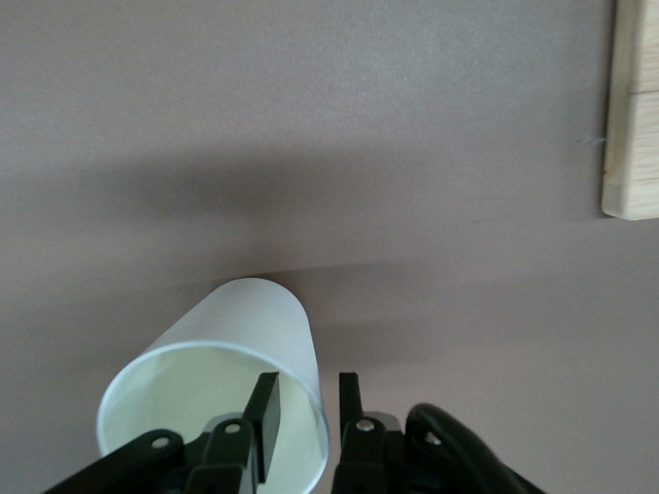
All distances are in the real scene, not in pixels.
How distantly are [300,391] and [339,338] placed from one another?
4.5 centimetres

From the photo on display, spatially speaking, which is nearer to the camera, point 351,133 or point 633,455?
point 351,133

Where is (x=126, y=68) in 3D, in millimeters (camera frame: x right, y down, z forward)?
(-89, -78, 170)

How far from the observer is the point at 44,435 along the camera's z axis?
0.733 ft

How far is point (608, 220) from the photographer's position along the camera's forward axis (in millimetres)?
194

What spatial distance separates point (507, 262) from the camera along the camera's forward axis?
0.655 feet

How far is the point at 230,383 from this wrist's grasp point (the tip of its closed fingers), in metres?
0.052

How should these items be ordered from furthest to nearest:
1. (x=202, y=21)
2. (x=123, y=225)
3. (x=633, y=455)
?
(x=633, y=455), (x=123, y=225), (x=202, y=21)

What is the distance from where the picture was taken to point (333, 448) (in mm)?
232

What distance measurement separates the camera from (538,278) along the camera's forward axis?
0.664 ft

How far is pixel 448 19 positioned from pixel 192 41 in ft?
0.358

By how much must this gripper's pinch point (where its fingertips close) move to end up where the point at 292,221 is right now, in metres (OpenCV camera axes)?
(-0.008, -0.073, 0.027)

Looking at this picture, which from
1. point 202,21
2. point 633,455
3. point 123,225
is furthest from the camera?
point 633,455

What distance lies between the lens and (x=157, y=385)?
0.159m

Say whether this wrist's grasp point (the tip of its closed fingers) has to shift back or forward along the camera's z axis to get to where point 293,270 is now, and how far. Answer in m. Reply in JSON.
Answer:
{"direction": "forward", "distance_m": 0.035}

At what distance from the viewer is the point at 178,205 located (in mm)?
188

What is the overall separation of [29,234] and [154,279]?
0.062m

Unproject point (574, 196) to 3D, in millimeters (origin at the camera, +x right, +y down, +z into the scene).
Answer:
(116, -25, 190)

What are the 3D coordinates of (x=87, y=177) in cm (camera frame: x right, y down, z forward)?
(-11.3, -3.3, 18.3)

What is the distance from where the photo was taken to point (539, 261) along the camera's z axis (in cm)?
20.0

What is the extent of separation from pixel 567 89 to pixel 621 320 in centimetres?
12.5

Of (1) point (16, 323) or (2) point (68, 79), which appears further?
(1) point (16, 323)

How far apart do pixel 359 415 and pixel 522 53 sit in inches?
6.41

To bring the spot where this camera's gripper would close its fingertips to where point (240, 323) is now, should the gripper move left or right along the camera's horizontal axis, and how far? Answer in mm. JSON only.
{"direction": "left", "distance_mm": 22}

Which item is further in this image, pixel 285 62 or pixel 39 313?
pixel 39 313

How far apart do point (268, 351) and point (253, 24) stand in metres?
0.133

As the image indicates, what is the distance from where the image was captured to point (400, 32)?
0.168 m
